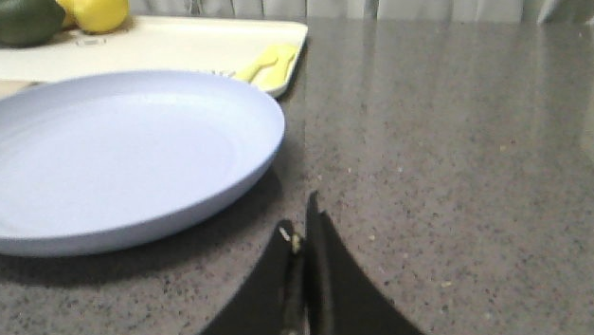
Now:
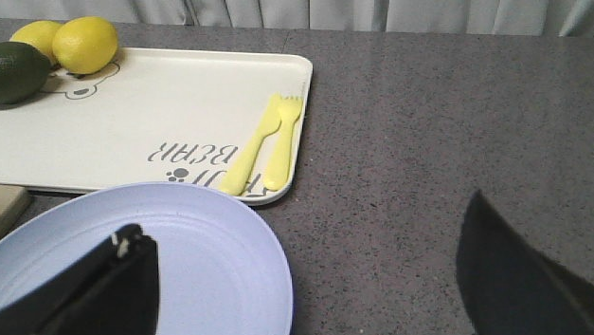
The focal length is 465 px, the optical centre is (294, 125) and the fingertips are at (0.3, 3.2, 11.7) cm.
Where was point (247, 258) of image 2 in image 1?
[243, 117]
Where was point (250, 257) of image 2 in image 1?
[245, 116]
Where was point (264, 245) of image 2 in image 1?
[260, 104]
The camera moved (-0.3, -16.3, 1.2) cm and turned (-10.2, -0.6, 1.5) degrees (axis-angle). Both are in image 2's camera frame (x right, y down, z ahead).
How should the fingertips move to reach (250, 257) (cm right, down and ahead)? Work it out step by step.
Same point in image 1: (245, 116)
Lens distortion: small
With the camera's turn undone = (245, 116) rotated by (10.2, 0.6, -1.5) degrees = (248, 33)
Shift in y = 33 − 257 = -224 px
Pixels from centre = 33 − 125 = -92 px
Depth = (focal length × move down − pixels from centre × move ahead) ÷ shift = (465 × (-16.3) − (-92) × 1.2) ÷ (-224) = (-7579.5 − (-110.4)) ÷ (-224) = -7469.1 ÷ (-224) = 33.3 cm
Right of the camera = (x − centre x) × depth ÷ focal length = (250 − 294) × 33.3 ÷ 465 = -3.2 cm
Down from the camera = (y − centre y) × depth ÷ focal length = (257 − 125) × 33.3 ÷ 465 = 9.5 cm
Offset = (right, down, depth) − fingertips = (-3.2, 9.5, 33.3) − (0.3, 3.2, 11.7) = (-3.5, 6.3, 21.6) cm
Between the fingers? no
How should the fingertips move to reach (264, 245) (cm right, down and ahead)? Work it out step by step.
Same point in image 1: (260, 104)
Lens distortion: small
With the camera's turn undone = (260, 104) rotated by (10.2, 0.6, -1.5) degrees = (262, 20)
Shift in y = 20 − 245 = -225 px
Pixels from centre = 20 − 125 = -105 px
Depth = (focal length × move down − pixels from centre × move ahead) ÷ shift = (465 × (-16.3) − (-105) × 1.2) ÷ (-225) = (-7579.5 − (-126)) ÷ (-225) = -7453.5 ÷ (-225) = 33.1 cm
Right of the camera = (x − centre x) × depth ÷ focal length = (264 − 294) × 33.1 ÷ 465 = -2.1 cm
Down from the camera = (y − centre y) × depth ÷ focal length = (245 − 125) × 33.1 ÷ 465 = 8.5 cm
Offset = (right, down, depth) − fingertips = (-2.1, 8.5, 33.1) − (0.3, 3.2, 11.7) = (-2.4, 5.3, 21.4) cm
Between the fingers? no
